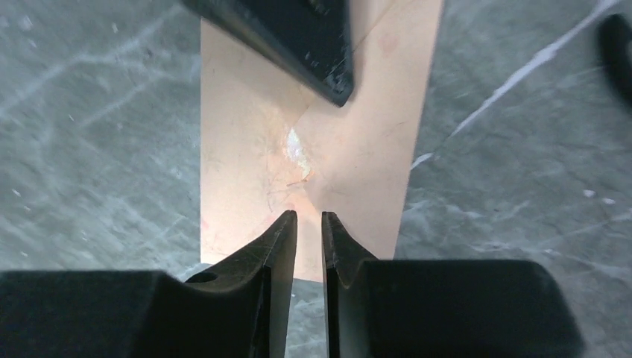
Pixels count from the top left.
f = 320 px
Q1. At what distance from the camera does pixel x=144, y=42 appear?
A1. It's 0.164m away.

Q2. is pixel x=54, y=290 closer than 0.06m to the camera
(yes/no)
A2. Yes.

